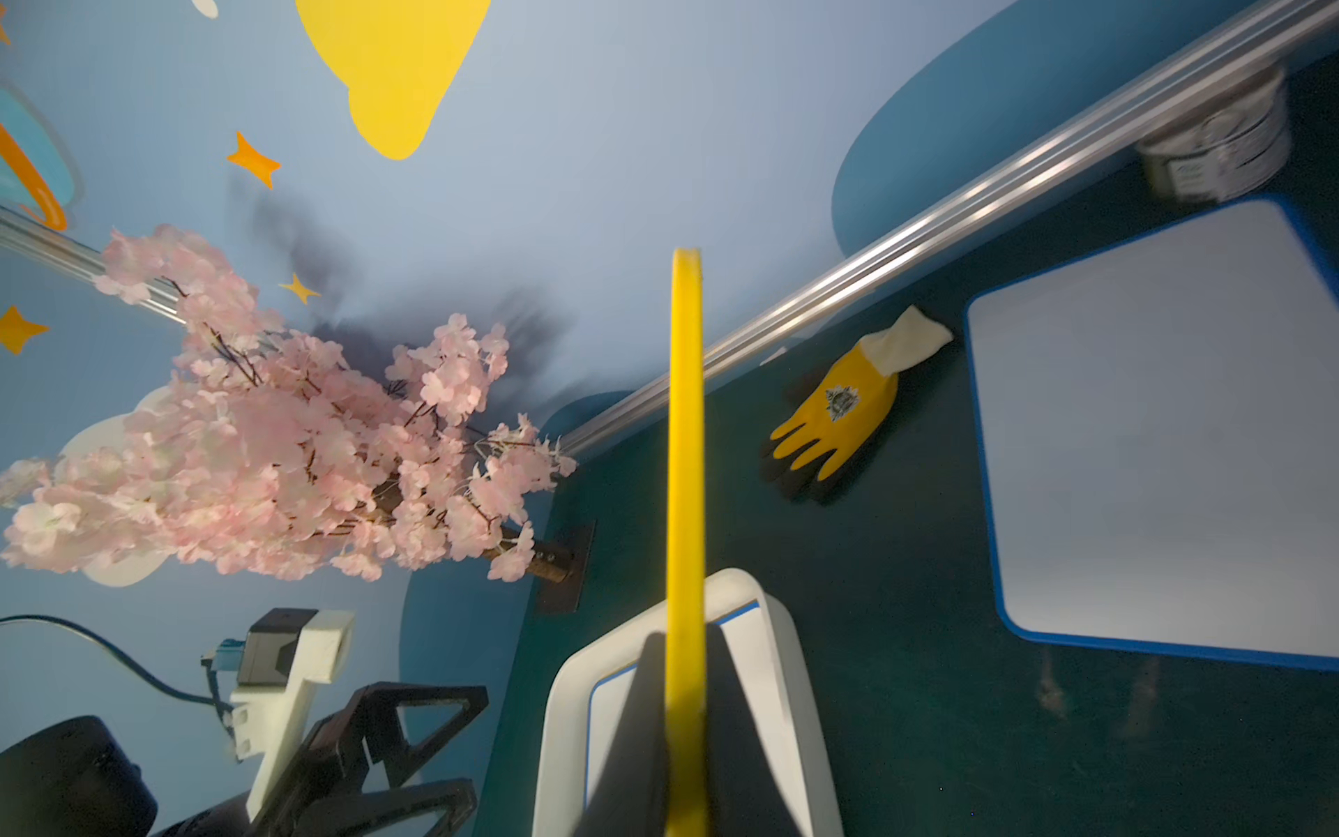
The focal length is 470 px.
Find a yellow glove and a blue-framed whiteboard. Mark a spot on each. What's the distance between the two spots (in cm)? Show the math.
Yellow glove: pixel (848, 405), depth ≈ 51.1 cm
Blue-framed whiteboard: pixel (1155, 361), depth ≈ 35.4 cm
Gap across the image ≈ 17.6 cm
Depth gap = 51.1 - 35.4 = 15.7 cm
Total distance = sqrt(gap across the image^2 + depth gap^2) = sqrt(17.6^2 + 15.7^2) = 23.6 cm
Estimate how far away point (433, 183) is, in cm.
54.2
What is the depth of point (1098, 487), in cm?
34.6
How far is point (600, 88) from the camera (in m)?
0.45
